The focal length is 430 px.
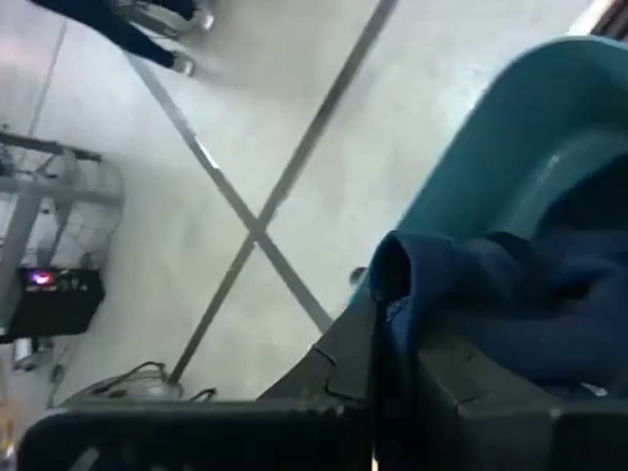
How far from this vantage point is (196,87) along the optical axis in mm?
2247

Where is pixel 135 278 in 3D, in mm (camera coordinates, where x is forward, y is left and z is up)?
(2526, 1032, -247)

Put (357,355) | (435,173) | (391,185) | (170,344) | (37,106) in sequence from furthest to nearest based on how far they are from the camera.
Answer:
(37,106) > (170,344) > (391,185) > (435,173) > (357,355)

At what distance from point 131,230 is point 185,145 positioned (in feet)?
2.283

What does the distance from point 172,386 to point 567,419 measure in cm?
225.8

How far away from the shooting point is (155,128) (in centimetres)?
250.2

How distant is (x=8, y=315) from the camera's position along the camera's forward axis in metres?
2.628

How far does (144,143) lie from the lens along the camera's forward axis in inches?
101.34

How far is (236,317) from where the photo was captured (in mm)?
1880

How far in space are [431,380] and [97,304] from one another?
3.146m

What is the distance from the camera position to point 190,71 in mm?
2300

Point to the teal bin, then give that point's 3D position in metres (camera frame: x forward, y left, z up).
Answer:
(510, 144), at (0.308, -0.148, 0.068)

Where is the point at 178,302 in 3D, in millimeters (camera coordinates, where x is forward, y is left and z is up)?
(2204, 685, -344)

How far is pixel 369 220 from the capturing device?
1.433 metres

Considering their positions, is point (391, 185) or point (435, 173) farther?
point (391, 185)

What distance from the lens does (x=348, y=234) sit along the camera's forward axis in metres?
1.491

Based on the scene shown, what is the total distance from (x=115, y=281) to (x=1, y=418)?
2.288m

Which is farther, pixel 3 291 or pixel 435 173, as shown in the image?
pixel 3 291

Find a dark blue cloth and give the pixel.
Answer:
(398, 267)
